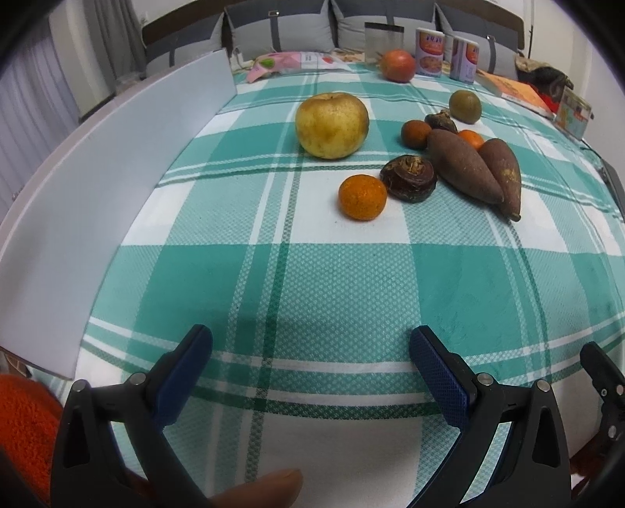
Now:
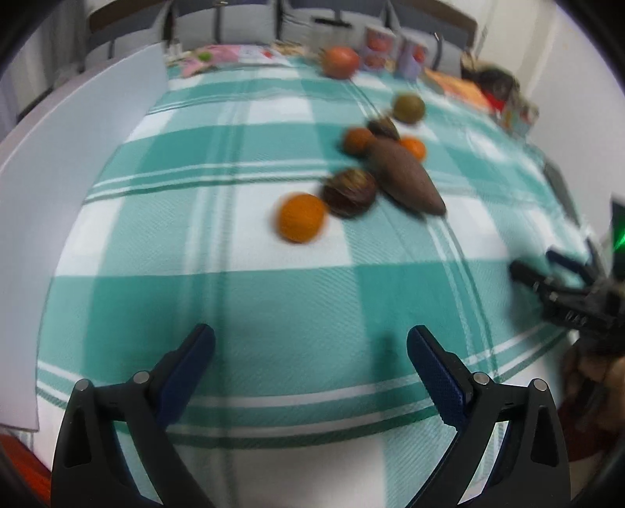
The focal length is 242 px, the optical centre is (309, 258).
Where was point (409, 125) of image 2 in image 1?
[467, 122]
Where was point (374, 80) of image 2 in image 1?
[431, 81]
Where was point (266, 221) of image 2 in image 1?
[329, 201]
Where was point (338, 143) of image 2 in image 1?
[399, 137]
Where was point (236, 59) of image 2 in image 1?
[298, 65]
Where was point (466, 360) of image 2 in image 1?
[519, 350]
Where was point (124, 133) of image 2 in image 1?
[195, 129]
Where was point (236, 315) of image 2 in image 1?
[294, 281]
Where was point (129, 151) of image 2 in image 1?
[200, 144]
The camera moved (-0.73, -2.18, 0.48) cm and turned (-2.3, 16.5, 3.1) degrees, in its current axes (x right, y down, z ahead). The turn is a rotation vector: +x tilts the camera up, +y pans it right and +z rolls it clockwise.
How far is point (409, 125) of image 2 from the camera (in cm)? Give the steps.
In image 1: (467, 122)
Lens distortion: too large to triangulate
Depth ≈ 26.7 cm
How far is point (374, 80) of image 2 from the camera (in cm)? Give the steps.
In image 1: (431, 81)
Lens distortion: too large to triangulate
Depth ≈ 37.4 cm
